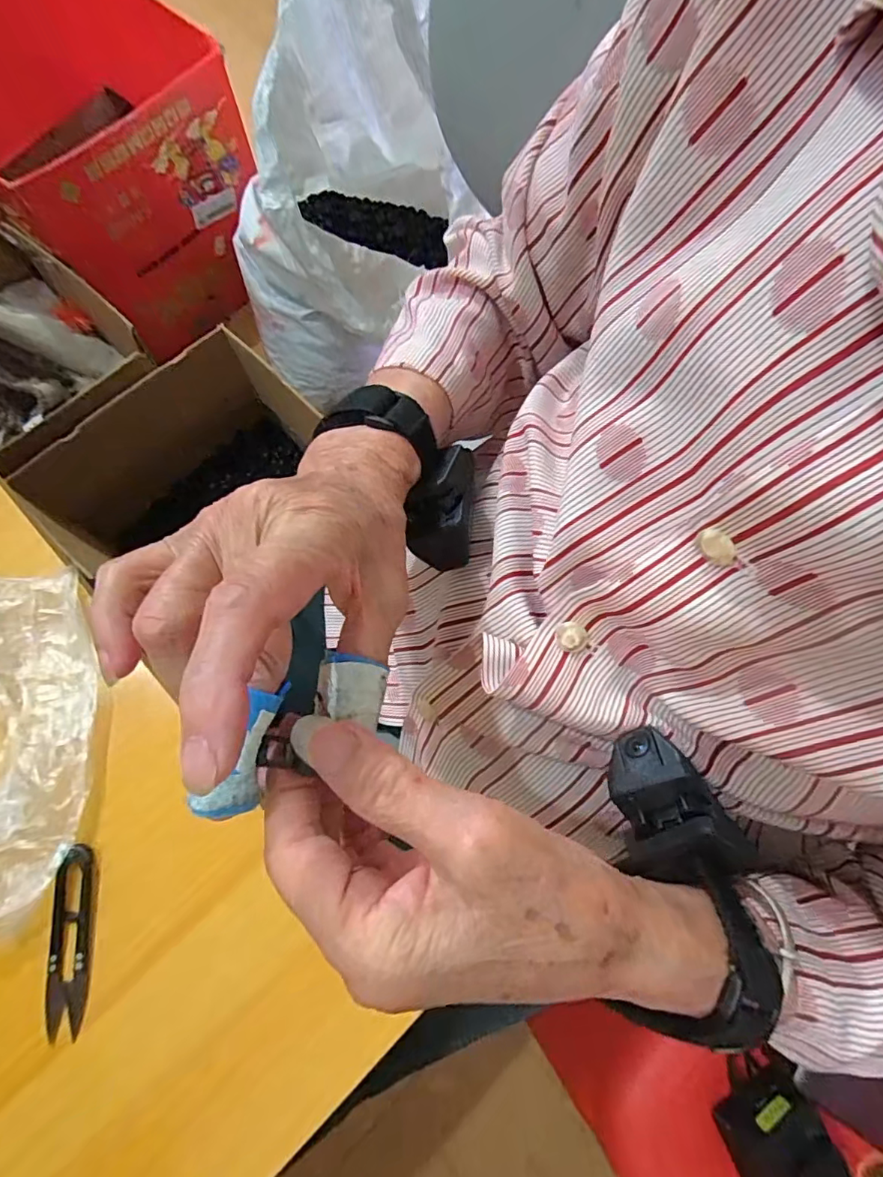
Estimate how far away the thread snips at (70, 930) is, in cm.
30.8
